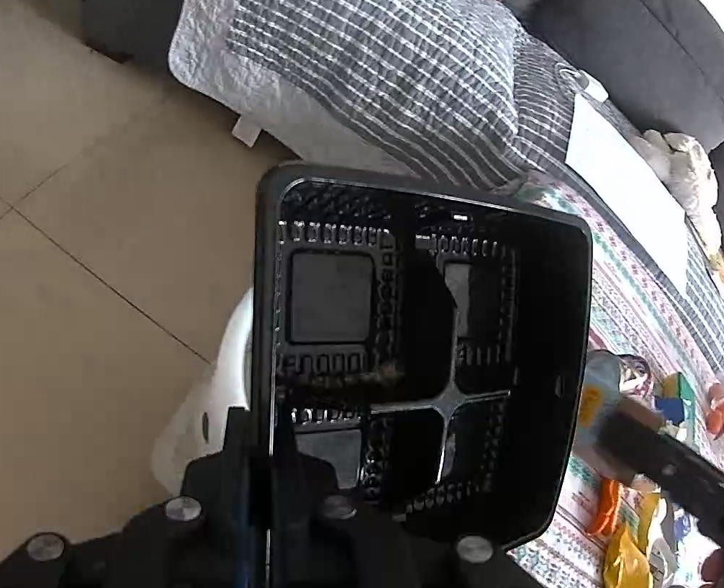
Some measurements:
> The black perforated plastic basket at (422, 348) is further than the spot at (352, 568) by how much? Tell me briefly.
Approximately 0.068m.
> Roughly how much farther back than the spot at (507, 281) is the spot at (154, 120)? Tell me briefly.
Roughly 0.525m.
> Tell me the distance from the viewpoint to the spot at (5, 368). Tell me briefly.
About 0.390m.
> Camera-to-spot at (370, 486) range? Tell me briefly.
I'd estimate 0.129m.
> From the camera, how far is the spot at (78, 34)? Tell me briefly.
0.694m.
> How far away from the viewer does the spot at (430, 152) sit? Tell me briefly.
About 0.597m.
